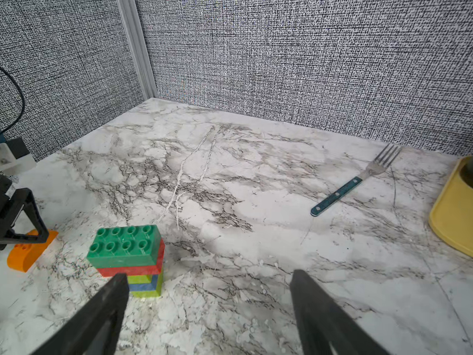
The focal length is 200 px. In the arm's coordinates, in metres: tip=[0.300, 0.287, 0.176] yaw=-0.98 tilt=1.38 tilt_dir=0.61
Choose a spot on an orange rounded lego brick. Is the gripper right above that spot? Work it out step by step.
Orange rounded lego brick: at (29, 250)
Where the gripper would land: below the image
Offset right in the image ≈ -0.286 m
Offset up in the image ≈ 0.122 m
Image right, in the arm's axes = (cos(yaw), sin(yaw)) = (cos(-0.98), sin(-0.98)) = (0.557, -0.830)
Image up, in the arm's axes = (-sin(yaw), cos(yaw)) = (0.830, 0.557)
Move = offset right * image right + offset up * image up = -0.286 * (0.557, -0.830) + 0.122 * (0.830, 0.557) = (-0.058, 0.305) m
Goal = tip + move = (0.300, 0.287) + (-0.058, 0.305) = (0.242, 0.592) m
Length of the move = sqrt((-0.058)^2 + 0.305^2) = 0.310 m
Lined up (within 0.02 m)? 0.310 >= 0.02, so no
